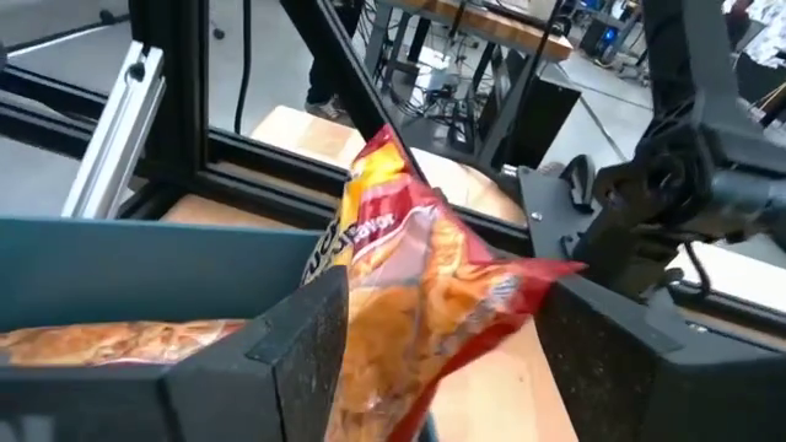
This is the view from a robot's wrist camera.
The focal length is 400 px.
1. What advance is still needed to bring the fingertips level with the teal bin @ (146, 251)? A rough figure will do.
Approx. 0.07 meters.
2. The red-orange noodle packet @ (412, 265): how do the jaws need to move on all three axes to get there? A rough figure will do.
Left 0.01 meters, up 0.01 meters, back 0.00 meters.
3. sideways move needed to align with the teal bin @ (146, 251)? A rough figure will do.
Left 0.12 meters.
